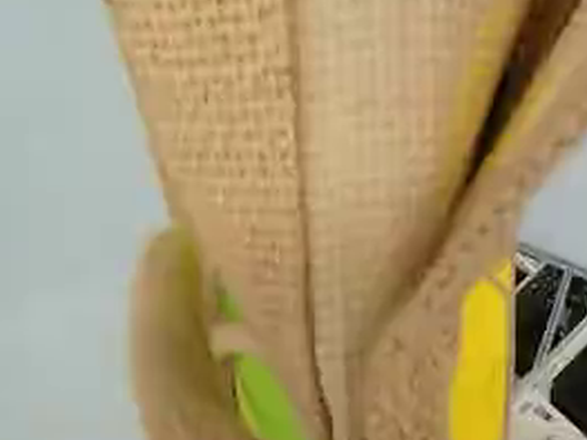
- Euclidean distance pixel (103, 329) to pixel (16, 99) (metres): 0.45
- distance pixel (123, 429) to pixel (561, 356) (metres): 1.01
- pixel (16, 7) camera range (metres): 1.17
- depth reading for pixel (123, 429) (metres): 1.24
- nearer item, pixel (561, 356) vs pixel (103, 329): pixel (561, 356)
- pixel (16, 99) camera distance (metres): 1.18
- pixel (18, 338) depth from viewpoint (metres): 1.23
- distance pixel (16, 7) to pixel (18, 338) (metres): 0.62
